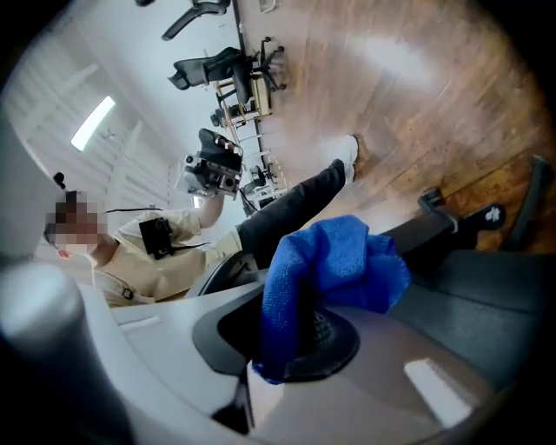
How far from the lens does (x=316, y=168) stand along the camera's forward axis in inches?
48.57

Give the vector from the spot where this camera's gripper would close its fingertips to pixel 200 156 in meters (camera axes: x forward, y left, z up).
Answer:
(0.155, 0.177, 0.201)

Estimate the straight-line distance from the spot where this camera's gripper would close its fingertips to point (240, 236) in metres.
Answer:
0.46

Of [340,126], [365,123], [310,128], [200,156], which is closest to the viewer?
[200,156]

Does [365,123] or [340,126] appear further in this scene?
[340,126]

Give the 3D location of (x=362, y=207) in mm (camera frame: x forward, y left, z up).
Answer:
(796, -563, 81)

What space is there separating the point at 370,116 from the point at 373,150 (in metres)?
0.17

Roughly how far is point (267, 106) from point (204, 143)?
2.20 m

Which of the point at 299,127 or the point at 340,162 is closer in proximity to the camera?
the point at 340,162

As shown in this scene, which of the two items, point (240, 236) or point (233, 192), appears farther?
point (240, 236)

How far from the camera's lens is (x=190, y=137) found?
2.99m

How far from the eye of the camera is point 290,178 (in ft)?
7.61

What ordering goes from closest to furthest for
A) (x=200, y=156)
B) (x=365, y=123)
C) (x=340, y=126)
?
(x=200, y=156), (x=365, y=123), (x=340, y=126)

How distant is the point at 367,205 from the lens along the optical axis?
2.426ft

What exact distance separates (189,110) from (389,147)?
156.73 inches

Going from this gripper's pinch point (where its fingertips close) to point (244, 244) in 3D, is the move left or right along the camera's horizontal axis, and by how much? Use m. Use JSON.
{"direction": "left", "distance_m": 0.140}

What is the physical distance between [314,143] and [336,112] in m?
0.43

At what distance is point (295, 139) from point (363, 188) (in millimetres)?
1083

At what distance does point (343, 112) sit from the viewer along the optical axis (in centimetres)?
60.1

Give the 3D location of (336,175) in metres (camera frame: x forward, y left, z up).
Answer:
(0.709, -0.336, 0.258)

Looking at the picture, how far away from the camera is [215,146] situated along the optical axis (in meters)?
0.24

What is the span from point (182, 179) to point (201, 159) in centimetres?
6.5

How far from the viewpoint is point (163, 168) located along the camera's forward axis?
10.183 feet

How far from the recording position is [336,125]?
711 mm

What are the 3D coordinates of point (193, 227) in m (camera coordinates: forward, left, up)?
(0.465, 0.341, -0.032)

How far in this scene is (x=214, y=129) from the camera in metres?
3.03
